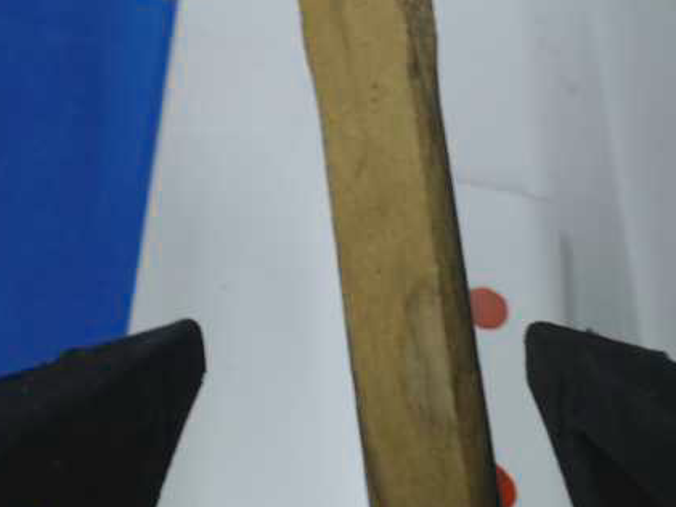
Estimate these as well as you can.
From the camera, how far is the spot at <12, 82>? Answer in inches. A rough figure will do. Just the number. 14
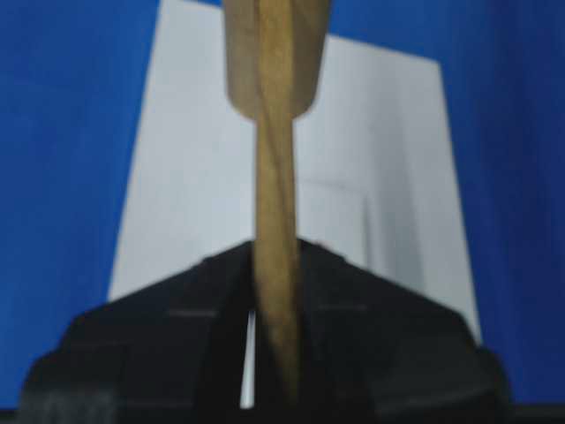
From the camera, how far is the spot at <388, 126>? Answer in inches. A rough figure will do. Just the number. 16
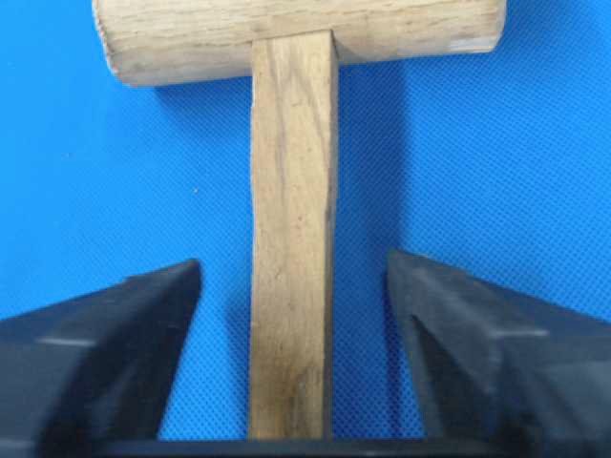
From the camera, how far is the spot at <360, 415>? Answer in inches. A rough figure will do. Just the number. 5
